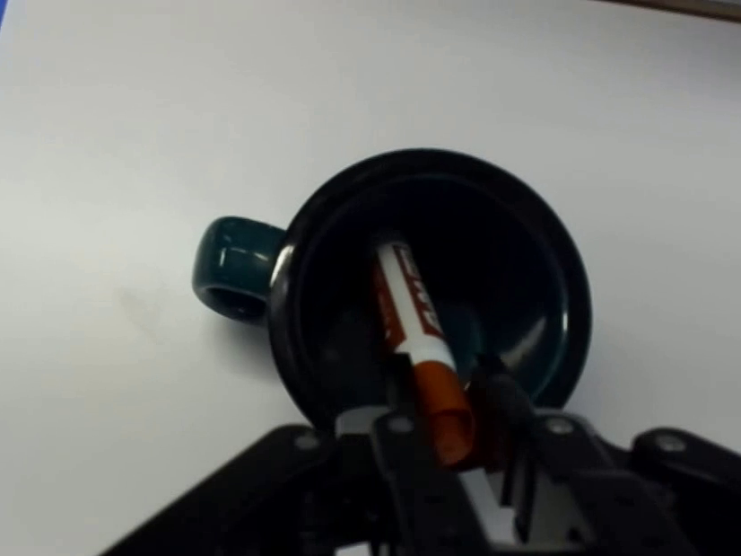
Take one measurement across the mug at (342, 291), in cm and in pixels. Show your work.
Real size ≈ 14.1 cm
Edge pixels: (206, 305), (583, 268)
Size in the image = √((583 − 206)² + (305 − 268)²) = 379 px
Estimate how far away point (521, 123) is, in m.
0.316
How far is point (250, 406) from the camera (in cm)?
28.8
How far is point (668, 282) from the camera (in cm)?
30.6
